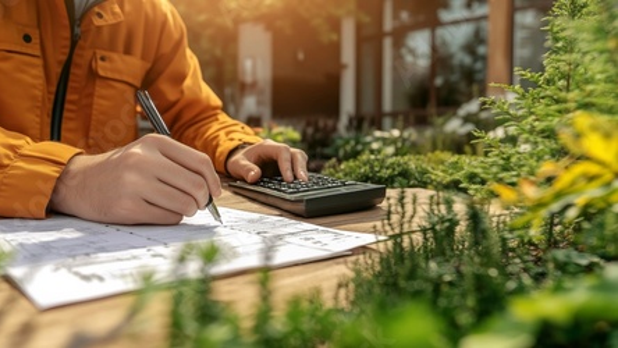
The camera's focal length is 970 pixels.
1. How far away does the jacket cuff @ [31, 180] sit from the point where this was shot?
a: 0.832 meters
b: 1.744 meters
a
